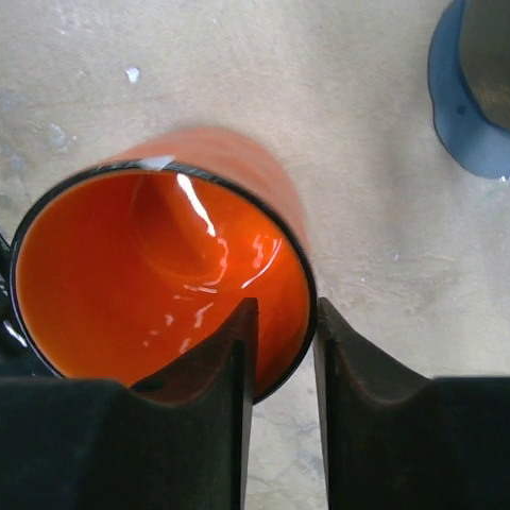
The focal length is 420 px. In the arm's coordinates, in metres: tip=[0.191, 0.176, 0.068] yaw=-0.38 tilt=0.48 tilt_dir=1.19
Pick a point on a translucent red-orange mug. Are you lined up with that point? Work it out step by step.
Translucent red-orange mug: pixel (138, 254)
Where the gripper would land: (285, 304)
Offset right in the picture ≈ -0.062 m
Offset up in the picture ≈ 0.005 m
Picture right, in the arm's axes = (cos(yaw), sin(yaw)) = (cos(-0.38), sin(-0.38)) = (0.929, -0.371)
Picture up, in the arm's axes = (-sin(yaw), cos(yaw)) = (0.371, 0.929)
Move = offset right × picture right + offset up × picture up = -0.062 × (0.929, -0.371) + 0.005 × (0.371, 0.929) = (-0.056, 0.028) m
Goal = tip + move = (0.191, 0.176) + (-0.056, 0.028) = (0.135, 0.204) m
Distance to move = √((-0.056)² + 0.028²) = 0.063 m
Lined up (within 0.02 m)? 0.063 ≥ 0.02, so no
